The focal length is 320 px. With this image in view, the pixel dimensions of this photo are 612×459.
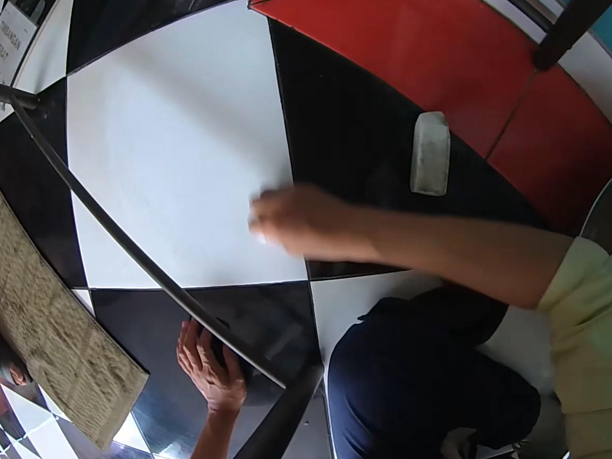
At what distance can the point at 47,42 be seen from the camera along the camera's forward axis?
0.42m

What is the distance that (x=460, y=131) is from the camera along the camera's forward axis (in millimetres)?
348

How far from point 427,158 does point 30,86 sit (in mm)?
756

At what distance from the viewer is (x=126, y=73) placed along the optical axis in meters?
0.40

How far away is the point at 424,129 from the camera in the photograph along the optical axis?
318mm

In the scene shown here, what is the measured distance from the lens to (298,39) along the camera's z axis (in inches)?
14.30

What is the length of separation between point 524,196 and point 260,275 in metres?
0.36

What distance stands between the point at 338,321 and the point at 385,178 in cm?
19.3

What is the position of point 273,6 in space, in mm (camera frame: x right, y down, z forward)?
(-40, -301, 360)

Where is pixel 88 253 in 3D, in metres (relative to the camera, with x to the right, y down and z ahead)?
(-0.380, 0.049, 0.474)

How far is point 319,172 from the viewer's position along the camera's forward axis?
381 mm

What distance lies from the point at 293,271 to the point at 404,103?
0.25 m

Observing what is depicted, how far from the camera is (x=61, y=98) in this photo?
438mm

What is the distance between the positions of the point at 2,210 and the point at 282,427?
2.495 feet

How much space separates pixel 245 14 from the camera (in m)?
0.37

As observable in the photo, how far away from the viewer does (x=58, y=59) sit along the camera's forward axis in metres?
0.42

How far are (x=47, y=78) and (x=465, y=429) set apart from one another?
0.89 meters

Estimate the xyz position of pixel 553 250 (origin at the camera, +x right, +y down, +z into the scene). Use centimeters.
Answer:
(19.5, 2.0, 19.7)
